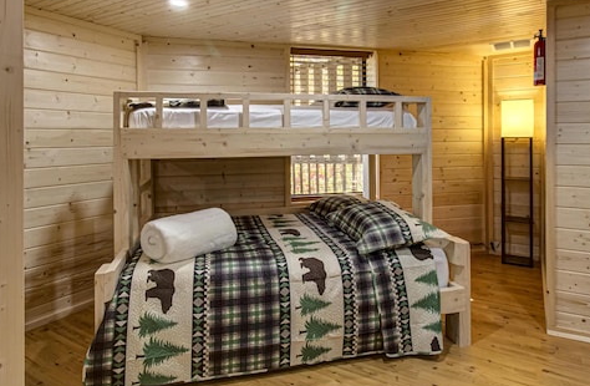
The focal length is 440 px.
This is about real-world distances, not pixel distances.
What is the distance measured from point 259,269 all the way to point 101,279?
0.79 meters

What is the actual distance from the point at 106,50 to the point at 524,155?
4.11m

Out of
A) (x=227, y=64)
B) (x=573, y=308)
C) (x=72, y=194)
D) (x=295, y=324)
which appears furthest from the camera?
(x=227, y=64)

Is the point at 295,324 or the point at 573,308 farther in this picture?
the point at 573,308

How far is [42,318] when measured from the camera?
10.3 feet

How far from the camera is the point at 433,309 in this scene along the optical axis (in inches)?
101

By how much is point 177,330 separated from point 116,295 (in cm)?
35

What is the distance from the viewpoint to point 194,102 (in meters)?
2.80

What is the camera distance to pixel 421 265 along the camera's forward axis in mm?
2590

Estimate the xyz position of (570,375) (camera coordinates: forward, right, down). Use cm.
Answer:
(236, 146, 97)

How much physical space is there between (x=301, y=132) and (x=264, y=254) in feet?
2.70

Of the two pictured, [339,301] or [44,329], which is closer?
[339,301]

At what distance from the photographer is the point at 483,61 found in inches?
186

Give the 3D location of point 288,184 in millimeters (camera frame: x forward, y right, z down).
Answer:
(4167, -66, -79)

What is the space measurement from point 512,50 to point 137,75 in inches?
142

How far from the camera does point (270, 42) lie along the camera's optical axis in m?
4.07

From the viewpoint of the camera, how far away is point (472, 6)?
306cm

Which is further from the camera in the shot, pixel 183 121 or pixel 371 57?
pixel 371 57

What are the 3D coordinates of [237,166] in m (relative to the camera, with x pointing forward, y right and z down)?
(4.05, -0.54, -0.25)

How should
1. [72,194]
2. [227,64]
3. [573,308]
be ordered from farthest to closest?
[227,64] → [72,194] → [573,308]

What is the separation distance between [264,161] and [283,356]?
2.11 metres

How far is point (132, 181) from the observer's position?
281 cm

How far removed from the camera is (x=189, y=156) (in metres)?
2.61
